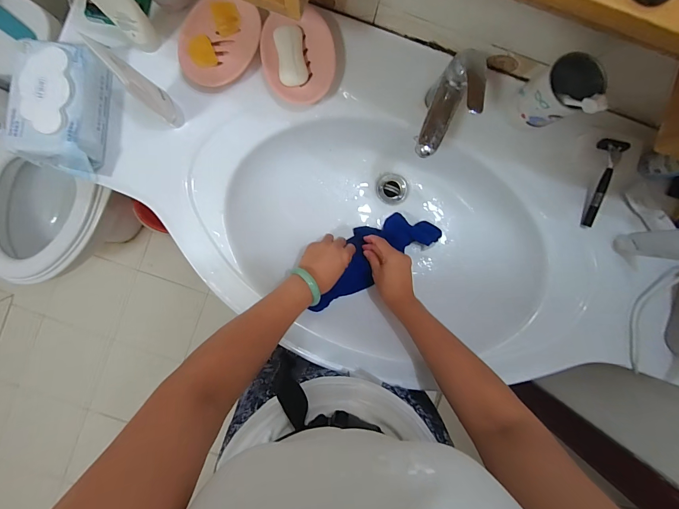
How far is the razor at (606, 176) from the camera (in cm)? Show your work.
Opposite edges: (622, 140), (580, 226)
True size parallel to the image plane: about 15.2 cm
Size in pixels = sqrt((622 - 580)^2 + (226 - 140)^2) = 96 px
Focal length: about 340 px
Depth = focal length * true size / size in pixels = 340 * 15.2 / 96 = 53.8 cm
